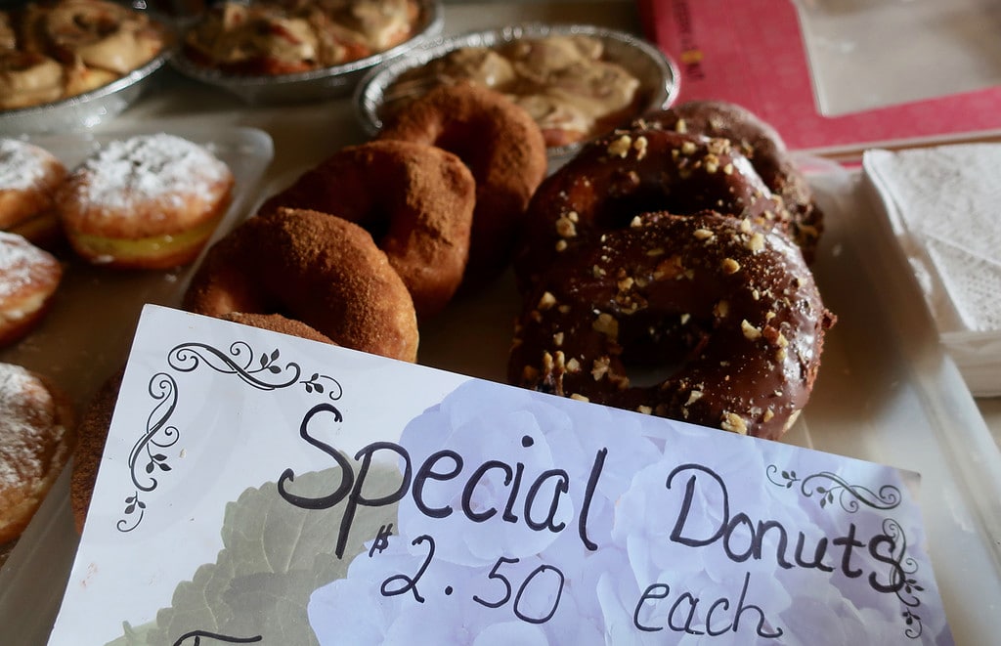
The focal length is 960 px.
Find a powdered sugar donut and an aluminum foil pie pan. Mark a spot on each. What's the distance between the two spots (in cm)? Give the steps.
Powdered sugar donut: pixel (144, 201), depth ≈ 41.3 cm
Aluminum foil pie pan: pixel (613, 42), depth ≈ 53.8 cm
Difference across the image ≈ 23.9 cm
Depth difference = 53.8 - 41.3 = 12.5 cm
Total distance = √(difference across the image² + depth difference²) = √(23.9² + 12.5²) = 27.0 cm
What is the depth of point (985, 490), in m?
0.304
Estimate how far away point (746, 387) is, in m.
0.297
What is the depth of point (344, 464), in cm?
25.1
